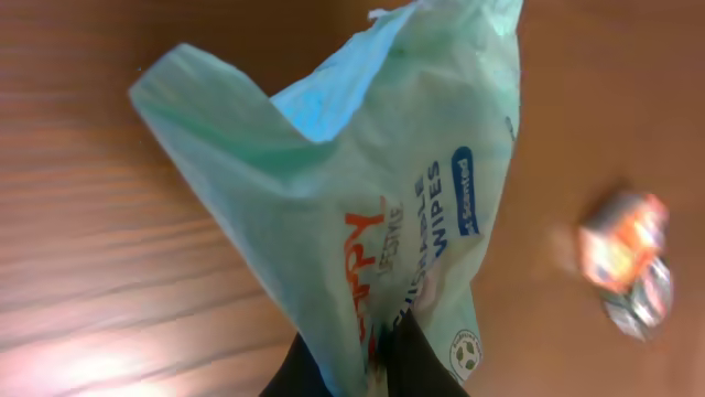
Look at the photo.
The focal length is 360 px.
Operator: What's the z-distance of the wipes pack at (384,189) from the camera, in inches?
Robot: ~2.9 in
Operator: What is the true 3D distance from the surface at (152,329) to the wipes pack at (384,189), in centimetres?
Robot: ~13.0 cm
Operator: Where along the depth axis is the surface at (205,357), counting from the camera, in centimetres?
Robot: ~16.0 cm
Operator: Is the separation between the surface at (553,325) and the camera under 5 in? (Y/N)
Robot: N
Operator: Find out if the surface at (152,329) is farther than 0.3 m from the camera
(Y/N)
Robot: N
